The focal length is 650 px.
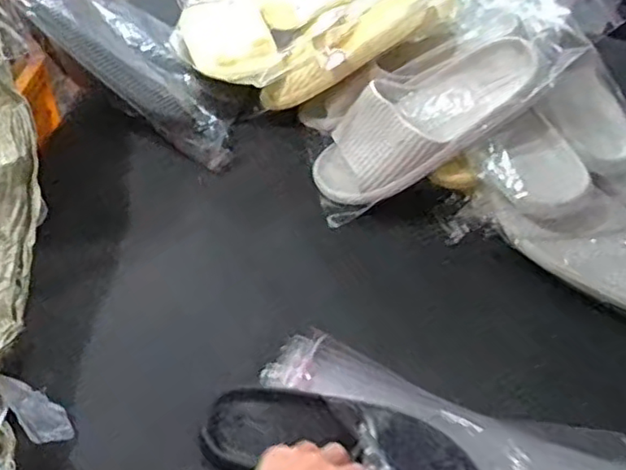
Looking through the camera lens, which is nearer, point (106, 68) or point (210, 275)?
point (106, 68)

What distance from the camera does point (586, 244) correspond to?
755 millimetres

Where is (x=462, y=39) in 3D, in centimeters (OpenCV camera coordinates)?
(17.2, -23.6, 80.3)

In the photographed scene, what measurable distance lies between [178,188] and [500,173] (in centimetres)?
39.0

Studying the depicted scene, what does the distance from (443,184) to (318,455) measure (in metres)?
0.350

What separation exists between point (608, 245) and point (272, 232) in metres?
0.375

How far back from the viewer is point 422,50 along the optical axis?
82.5 cm

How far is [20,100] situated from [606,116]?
67.5cm

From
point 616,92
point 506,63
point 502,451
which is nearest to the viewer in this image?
point 502,451

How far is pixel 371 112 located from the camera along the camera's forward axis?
30.71 inches

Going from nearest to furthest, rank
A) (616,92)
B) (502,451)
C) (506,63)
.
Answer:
1. (502,451)
2. (506,63)
3. (616,92)

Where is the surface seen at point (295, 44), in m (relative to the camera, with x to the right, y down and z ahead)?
(-0.026, -0.247, 0.832)

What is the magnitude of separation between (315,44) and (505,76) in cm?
22.5

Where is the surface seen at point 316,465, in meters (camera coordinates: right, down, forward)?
(-0.001, 0.190, 0.566)

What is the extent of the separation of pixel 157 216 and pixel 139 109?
0.474 ft

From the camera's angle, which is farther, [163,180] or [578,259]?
[163,180]

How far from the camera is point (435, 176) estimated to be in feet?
2.543

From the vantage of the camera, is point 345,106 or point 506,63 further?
point 345,106

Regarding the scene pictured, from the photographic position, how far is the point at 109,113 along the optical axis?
0.839 metres

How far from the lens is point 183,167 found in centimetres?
84.7

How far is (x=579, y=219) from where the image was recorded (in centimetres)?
75.8

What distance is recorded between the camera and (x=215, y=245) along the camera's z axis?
857 millimetres

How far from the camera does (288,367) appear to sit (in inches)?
27.99
